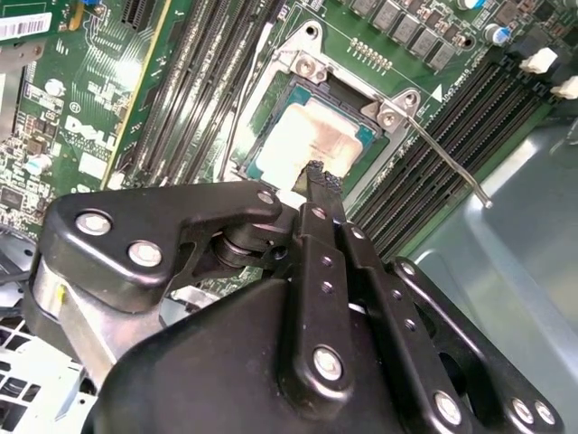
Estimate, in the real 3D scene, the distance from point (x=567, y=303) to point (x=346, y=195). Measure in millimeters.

107 mm.

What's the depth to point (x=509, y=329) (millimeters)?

145 mm.

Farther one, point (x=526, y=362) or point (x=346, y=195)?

Point (x=346, y=195).

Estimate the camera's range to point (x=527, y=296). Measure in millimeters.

146 mm.

